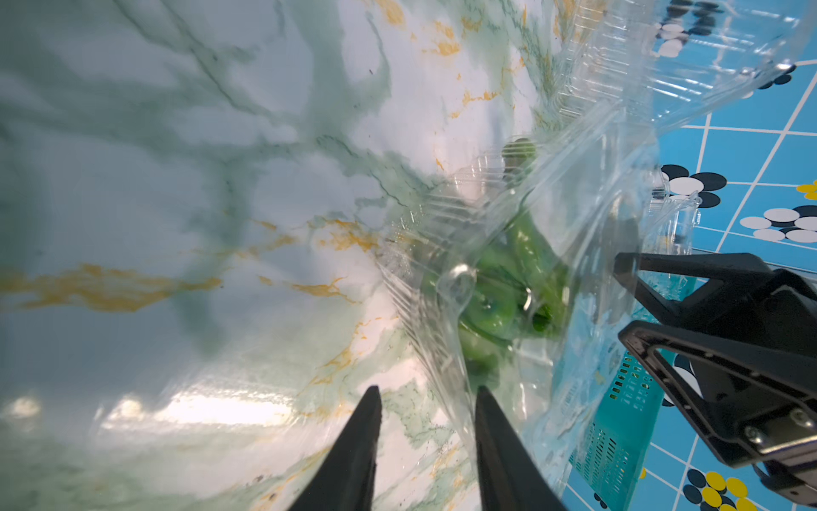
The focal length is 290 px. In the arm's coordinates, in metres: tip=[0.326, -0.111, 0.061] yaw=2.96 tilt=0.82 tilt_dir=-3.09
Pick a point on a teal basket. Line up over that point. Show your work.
Teal basket: pixel (608, 456)
Going straight down, the gripper lands at: (342, 337)
Offset right in the picture ≈ 0.322 m
Offset up in the picture ≈ -0.296 m
Picture right, in the arm's axes = (cos(yaw), sin(yaw)) = (cos(2.96), sin(2.96)) = (-0.984, 0.181)
Picture up, in the arm's axes = (-sin(yaw), cos(yaw)) = (-0.181, -0.984)
Move = offset right × picture right + offset up × picture up = 0.322 × (-0.984, 0.181) + (-0.296) × (-0.181, -0.984) = (-0.263, 0.350) m
Target = tip + move = (0.326, -0.111) + (-0.263, 0.350) = (0.063, 0.239) m
Distance to move = √((-0.263)² + 0.350²) = 0.438 m
Lined up already (within 0.02 m)? 0.438 ≥ 0.02, so no
